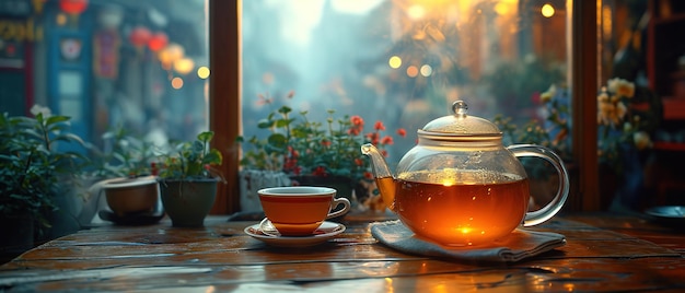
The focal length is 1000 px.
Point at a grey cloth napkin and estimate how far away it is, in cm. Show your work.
Pixel: (480, 253)
Edges: (371, 233), (564, 244)
Size in the image = sqrt((564 - 371)^2 + (244 - 233)^2) = 193 px
Real size ≈ 23.3 cm
Depth = focal length * real size / size in the image = 1000 * 23.3 / 193 = 120.7 cm
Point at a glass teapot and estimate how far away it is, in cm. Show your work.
Pixel: (464, 182)
Edges: (374, 175), (567, 190)
Size in the image = sqrt((567 - 374)^2 + (190 - 175)^2) = 194 px
Real size ≈ 23.2 cm
Depth = focal length * real size / size in the image = 1000 * 23.2 / 194 = 119.6 cm
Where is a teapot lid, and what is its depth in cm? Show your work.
Pixel: (460, 124)
Edges: (418, 131), (495, 125)
Size in the image = sqrt((495 - 418)^2 + (131 - 125)^2) = 77 px
Real size ≈ 9.4 cm
Depth = focal length * real size / size in the image = 1000 * 9.4 / 77 = 122.1 cm
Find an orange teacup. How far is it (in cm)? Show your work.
Pixel: (300, 208)
Edges: (263, 208), (349, 207)
Size in the image = sqrt((349 - 263)^2 + (208 - 207)^2) = 86 px
Real size ≈ 10.7 cm
Depth = focal length * real size / size in the image = 1000 * 10.7 / 86 = 124.4 cm
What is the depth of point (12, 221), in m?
1.394
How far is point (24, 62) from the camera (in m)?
1.650
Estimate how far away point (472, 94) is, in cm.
172.3
